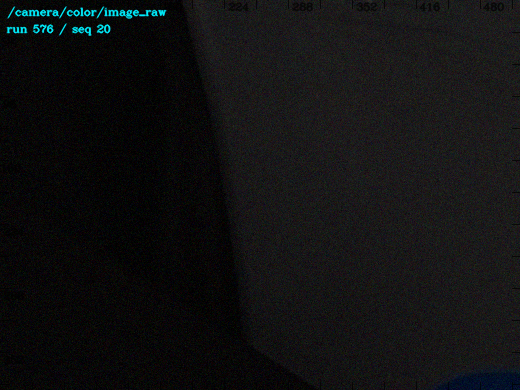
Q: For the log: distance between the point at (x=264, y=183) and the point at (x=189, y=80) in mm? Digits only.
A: 156
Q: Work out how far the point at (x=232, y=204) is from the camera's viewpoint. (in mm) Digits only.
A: 1028
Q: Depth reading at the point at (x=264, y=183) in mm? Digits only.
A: 950
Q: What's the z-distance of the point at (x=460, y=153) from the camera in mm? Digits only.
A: 669
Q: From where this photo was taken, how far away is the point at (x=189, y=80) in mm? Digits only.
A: 941
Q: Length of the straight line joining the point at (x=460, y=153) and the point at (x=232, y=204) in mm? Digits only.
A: 423
